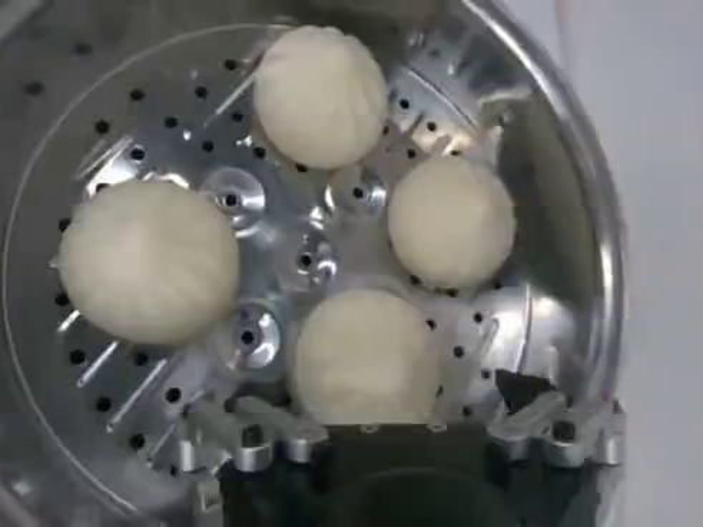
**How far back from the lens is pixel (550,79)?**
Pixel (550,79) sits about 23.4 cm away.

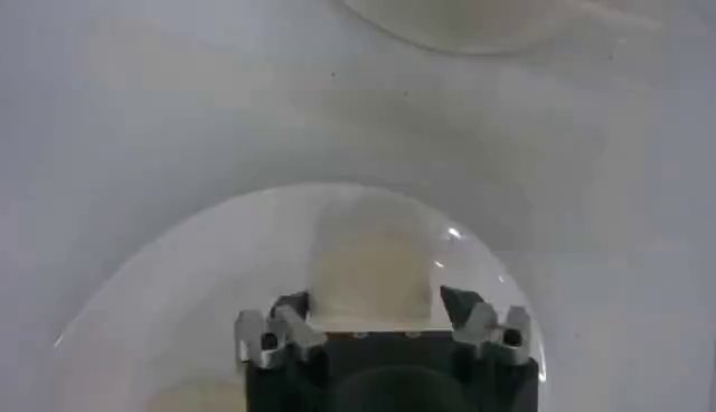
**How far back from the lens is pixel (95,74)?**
Pixel (95,74) sits about 20.5 cm away.

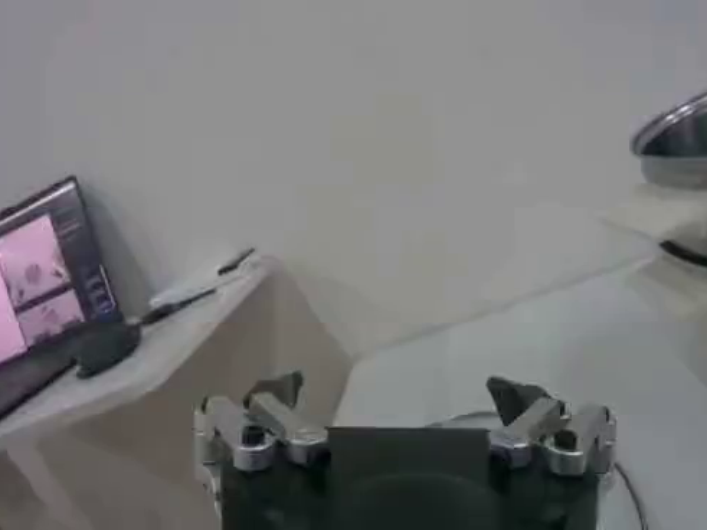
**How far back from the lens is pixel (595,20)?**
Pixel (595,20) sits about 56.9 cm away.

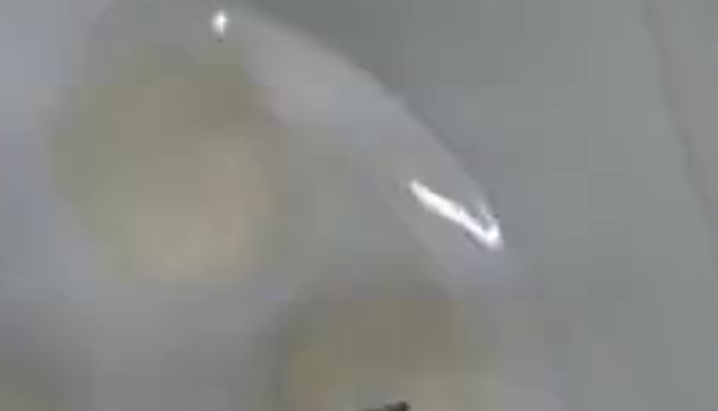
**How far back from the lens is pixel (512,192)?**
Pixel (512,192) sits about 45.0 cm away.

